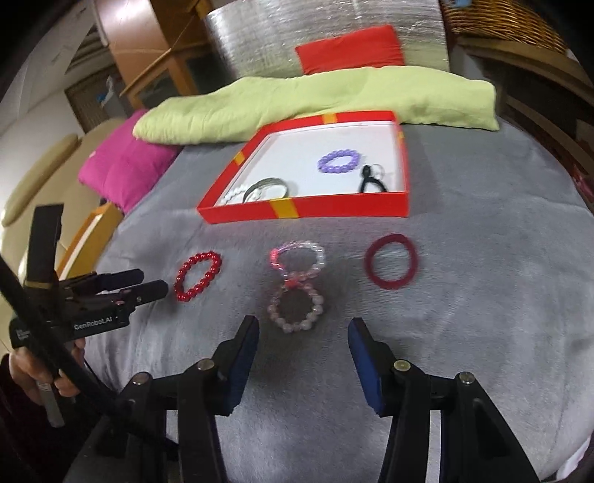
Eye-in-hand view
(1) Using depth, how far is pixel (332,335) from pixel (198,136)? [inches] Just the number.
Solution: 20.1
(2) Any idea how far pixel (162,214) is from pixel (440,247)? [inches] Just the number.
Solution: 17.4
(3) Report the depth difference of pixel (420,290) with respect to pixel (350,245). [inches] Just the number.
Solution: -1.8
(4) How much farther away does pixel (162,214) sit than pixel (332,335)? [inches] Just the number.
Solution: 8.4
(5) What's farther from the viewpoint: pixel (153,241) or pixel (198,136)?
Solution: pixel (198,136)
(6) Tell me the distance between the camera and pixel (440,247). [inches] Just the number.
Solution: 6.9
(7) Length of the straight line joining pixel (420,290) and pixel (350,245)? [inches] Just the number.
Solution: 3.0
